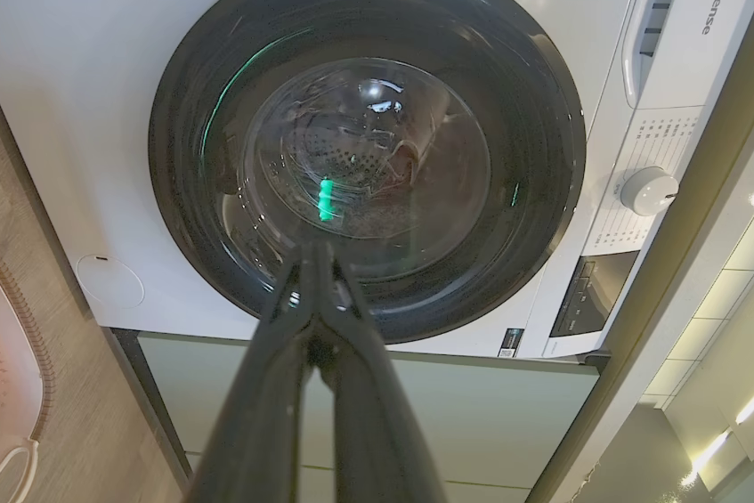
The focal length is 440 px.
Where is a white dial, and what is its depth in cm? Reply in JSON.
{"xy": [648, 190], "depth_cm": 46.6}
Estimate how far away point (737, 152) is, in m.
0.444
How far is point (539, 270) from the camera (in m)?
0.525
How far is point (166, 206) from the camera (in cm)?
52.4
